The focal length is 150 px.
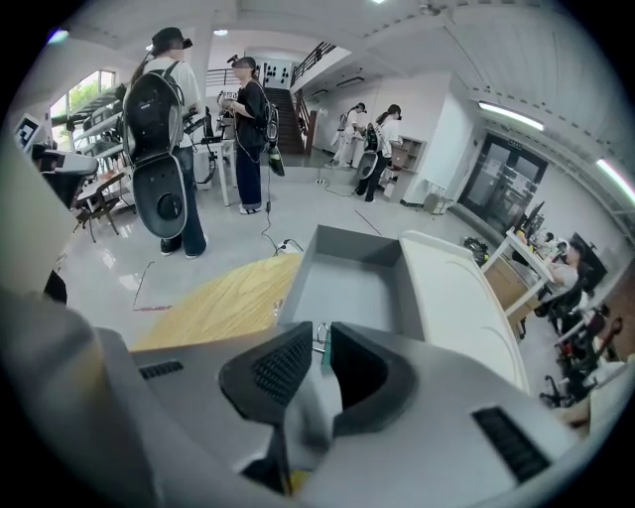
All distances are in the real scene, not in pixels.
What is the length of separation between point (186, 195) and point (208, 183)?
186.5cm

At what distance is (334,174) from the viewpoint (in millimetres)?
2884

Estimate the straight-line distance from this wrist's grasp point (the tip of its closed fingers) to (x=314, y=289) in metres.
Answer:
0.089

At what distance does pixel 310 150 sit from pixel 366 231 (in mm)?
3652

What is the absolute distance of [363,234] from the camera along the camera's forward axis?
0.209m

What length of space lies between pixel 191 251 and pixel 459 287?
1.453 m

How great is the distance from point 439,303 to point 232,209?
6.603 ft

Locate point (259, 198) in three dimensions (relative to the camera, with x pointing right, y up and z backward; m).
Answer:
(-0.714, 0.590, -1.586)

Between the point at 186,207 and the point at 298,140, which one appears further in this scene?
the point at 298,140

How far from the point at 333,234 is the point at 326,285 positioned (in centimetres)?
7.3

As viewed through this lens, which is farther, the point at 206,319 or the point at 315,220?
the point at 315,220

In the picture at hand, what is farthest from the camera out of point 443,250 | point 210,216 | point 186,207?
point 210,216

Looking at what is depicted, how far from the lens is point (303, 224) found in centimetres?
161.0

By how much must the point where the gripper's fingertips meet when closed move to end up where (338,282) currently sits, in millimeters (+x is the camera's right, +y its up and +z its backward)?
(31, 8, -101)

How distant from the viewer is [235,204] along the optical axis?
1.738 metres

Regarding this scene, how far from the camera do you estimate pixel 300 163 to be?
9.470 feet

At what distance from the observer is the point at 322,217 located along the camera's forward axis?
5.890ft

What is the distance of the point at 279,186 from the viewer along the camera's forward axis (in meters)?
2.412

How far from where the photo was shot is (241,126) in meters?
1.003

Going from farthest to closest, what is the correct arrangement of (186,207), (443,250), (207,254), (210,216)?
(210,216) → (207,254) → (186,207) → (443,250)

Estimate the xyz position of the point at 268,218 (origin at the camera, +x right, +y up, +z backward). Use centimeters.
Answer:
(-59.8, 35.5, -159.6)

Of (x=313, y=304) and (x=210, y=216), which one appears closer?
(x=313, y=304)

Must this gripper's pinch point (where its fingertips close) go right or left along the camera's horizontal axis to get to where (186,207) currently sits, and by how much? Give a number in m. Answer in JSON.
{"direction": "left", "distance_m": 0.777}

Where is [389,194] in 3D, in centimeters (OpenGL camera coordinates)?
(130.6, 108.0, -266.9)

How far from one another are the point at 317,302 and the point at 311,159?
156.35 inches

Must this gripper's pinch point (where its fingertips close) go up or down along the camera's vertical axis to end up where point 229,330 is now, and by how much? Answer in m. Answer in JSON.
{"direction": "down", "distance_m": 0.035}

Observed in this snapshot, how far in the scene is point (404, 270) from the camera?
18.2cm
